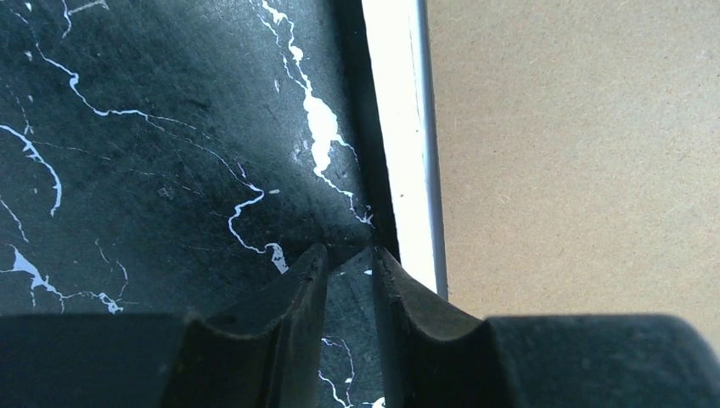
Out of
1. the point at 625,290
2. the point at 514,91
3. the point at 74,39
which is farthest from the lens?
the point at 625,290

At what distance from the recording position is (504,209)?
0.177 m

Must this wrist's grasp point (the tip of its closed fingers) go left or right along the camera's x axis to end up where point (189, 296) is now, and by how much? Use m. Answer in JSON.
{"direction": "left", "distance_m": 0.058}

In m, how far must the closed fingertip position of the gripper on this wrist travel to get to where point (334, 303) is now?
0.029

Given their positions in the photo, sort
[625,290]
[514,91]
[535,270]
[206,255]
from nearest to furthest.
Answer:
1. [206,255]
2. [514,91]
3. [535,270]
4. [625,290]

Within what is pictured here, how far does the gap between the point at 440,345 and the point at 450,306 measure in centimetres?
4.4

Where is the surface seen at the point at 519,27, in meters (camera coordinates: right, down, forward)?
(0.064, -0.070, 0.141)

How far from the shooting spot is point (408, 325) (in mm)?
69

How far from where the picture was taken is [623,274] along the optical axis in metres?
0.215

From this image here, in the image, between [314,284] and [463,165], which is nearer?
[314,284]

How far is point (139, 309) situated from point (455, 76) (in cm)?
14.5

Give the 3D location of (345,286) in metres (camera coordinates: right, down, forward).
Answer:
(-0.003, 0.035, 0.162)

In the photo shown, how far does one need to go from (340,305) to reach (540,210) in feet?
0.360

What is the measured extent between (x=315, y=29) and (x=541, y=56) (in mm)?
94

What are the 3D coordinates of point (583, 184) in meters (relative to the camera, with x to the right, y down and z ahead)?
(0.116, -0.012, 0.183)

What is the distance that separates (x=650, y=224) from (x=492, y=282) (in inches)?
3.96

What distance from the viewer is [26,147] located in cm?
9.9

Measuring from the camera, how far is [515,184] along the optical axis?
172 mm

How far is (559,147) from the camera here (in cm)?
17.0

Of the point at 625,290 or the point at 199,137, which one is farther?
the point at 625,290

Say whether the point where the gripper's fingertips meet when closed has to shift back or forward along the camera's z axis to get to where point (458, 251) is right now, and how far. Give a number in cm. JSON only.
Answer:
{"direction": "forward", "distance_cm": 3.0}

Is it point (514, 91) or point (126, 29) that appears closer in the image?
point (126, 29)

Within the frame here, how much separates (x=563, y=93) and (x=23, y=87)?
0.190 meters

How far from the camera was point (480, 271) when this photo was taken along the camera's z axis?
7.46 inches

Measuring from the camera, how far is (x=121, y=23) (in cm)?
9.8

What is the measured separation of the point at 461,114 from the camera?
0.149 m

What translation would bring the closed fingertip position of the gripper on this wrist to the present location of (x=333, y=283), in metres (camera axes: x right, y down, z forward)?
(-0.006, 0.015, 0.009)
